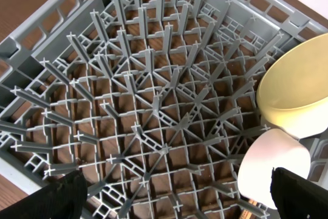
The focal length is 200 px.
Quick one: fingertip distance to the plate at 314,79?
Answer:
about 10.8 inches
